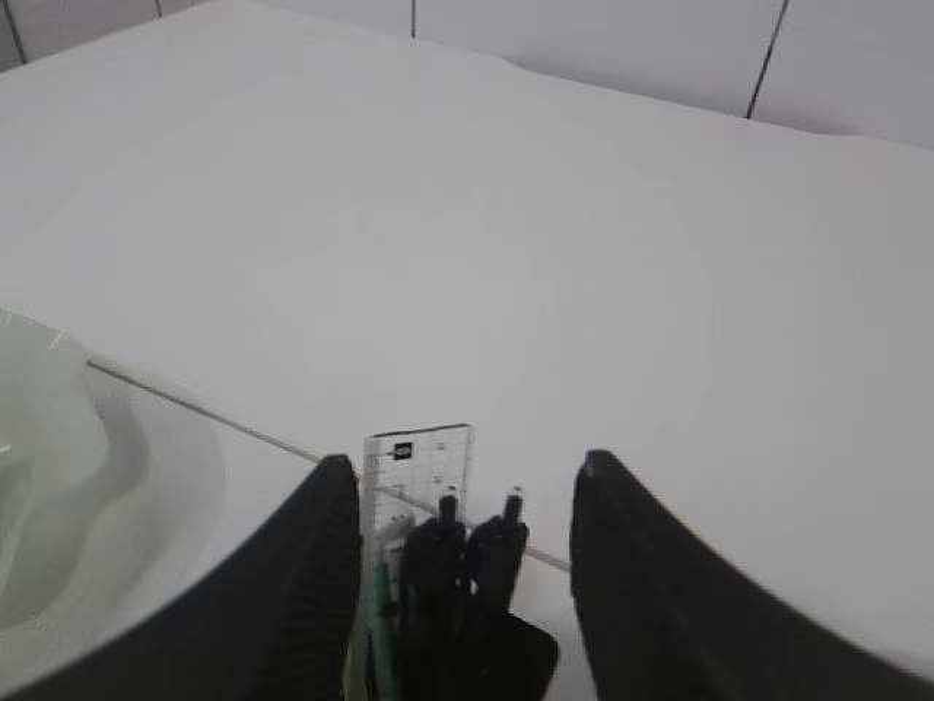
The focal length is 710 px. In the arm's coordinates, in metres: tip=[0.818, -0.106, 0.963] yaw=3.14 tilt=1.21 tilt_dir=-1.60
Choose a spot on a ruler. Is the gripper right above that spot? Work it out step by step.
Ruler: at (415, 475)
Spot straight below the gripper: (431, 685)
Error right in the image: about -0.007 m
Error up in the image: about 0.038 m
Image right, in the arm's axes = (cos(yaw), sin(yaw)) = (cos(3.14), sin(3.14)) = (-1.000, 0.002)
Image up, in the arm's axes = (-sin(yaw), cos(yaw)) = (-0.002, -1.000)
Move = error right * image right + error up * image up = -0.007 * (-1.000, 0.002) + 0.038 * (-0.002, -1.000) = (0.007, -0.038) m
New position = tip + move = (0.818, -0.106) + (0.007, -0.038) = (0.825, -0.144) m
Length of the move = sqrt(0.007^2 + (-0.038)^2) = 0.039 m
Lined up (within 0.02 m)? 0.039 >= 0.02, so no
